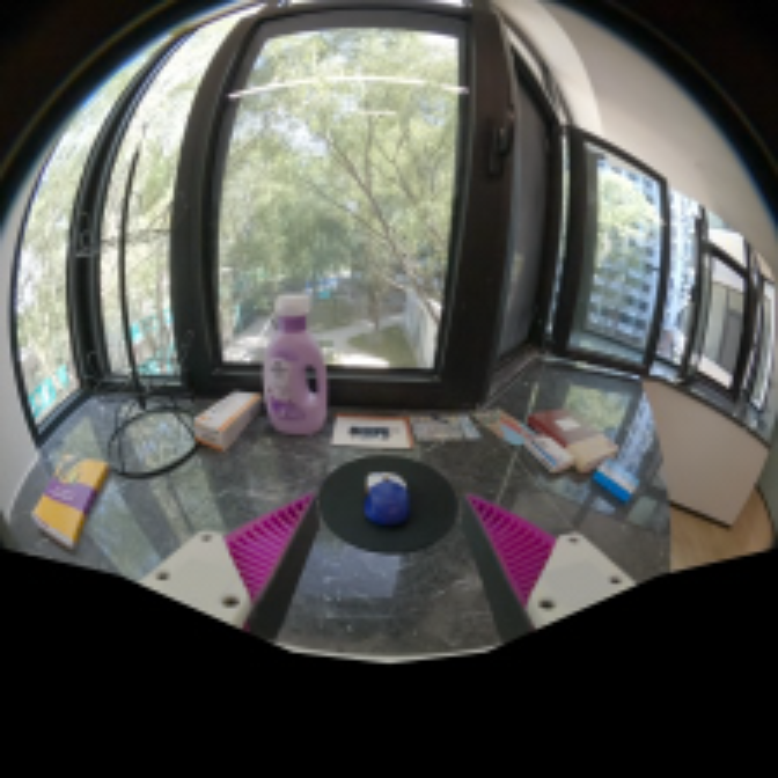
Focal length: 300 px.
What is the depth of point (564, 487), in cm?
49.1
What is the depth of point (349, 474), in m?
0.51
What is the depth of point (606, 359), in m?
1.17
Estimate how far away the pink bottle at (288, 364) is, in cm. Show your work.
Actual size ≈ 10.6 cm
Edge pixels: (265, 364), (321, 364)
Size in the image = 321 − 265 = 56 px
Depth = focal length × actual size / size in the image = 300 × 10.6 / 56 = 56.8 cm
